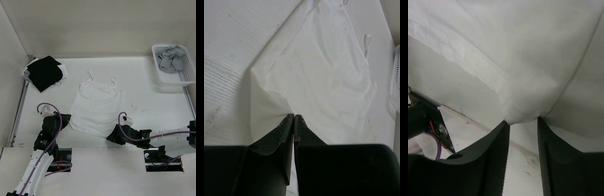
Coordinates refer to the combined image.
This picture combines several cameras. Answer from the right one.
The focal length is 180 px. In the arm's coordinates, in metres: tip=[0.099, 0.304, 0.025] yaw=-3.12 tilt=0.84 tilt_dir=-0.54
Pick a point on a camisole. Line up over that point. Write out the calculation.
Camisole: at (532, 57)
Spot straight below the gripper: (525, 120)
Offset right in the image: about 0.002 m
Offset up in the image: about 0.053 m
Image right, in the arm's axes = (cos(yaw), sin(yaw)) = (cos(-3.12), sin(-3.12)) = (-1.000, -0.022)
Image up, in the arm's axes = (-sin(yaw), cos(yaw)) = (0.022, -1.000)
Move = offset right * image right + offset up * image up = 0.002 * (-1.000, -0.022) + 0.053 * (0.022, -1.000) = (-0.001, -0.053) m
Target = tip + move = (0.099, 0.304) + (-0.001, -0.053) = (0.098, 0.251) m
Length of the move = sqrt((-0.001)^2 + (-0.053)^2) = 0.053 m
Lined up already (within 0.02 m)? 0.053 >= 0.02, so no
